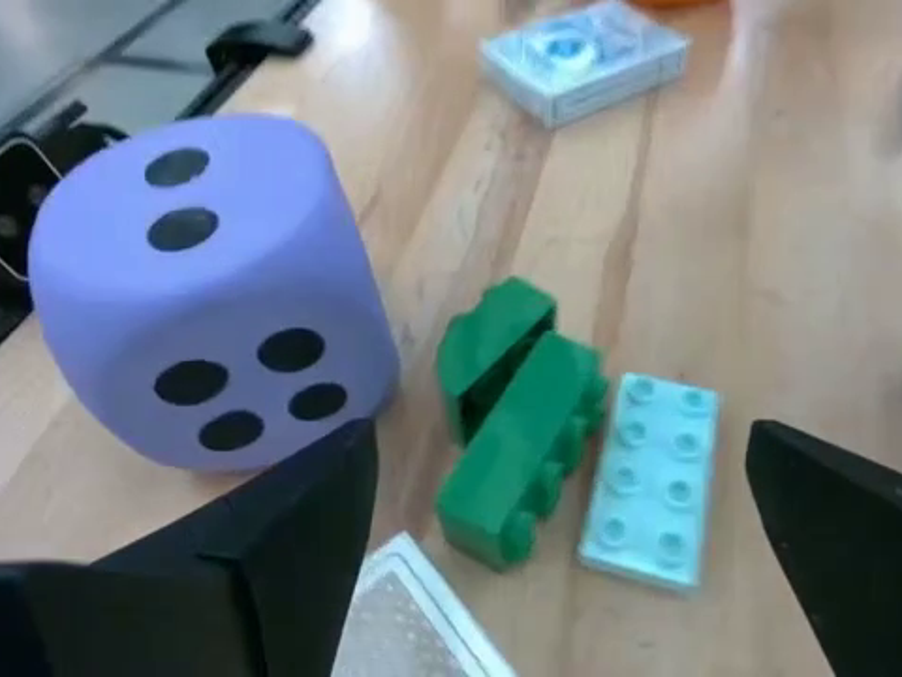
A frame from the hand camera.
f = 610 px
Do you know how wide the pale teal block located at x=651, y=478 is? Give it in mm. About 33 millimeters.
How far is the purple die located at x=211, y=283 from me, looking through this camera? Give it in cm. I'd estimate 14.1 centimeters.
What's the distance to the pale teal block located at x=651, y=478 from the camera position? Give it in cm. About 18.1 centimeters.
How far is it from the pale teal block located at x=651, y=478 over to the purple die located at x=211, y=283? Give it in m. The distance is about 0.131 meters.
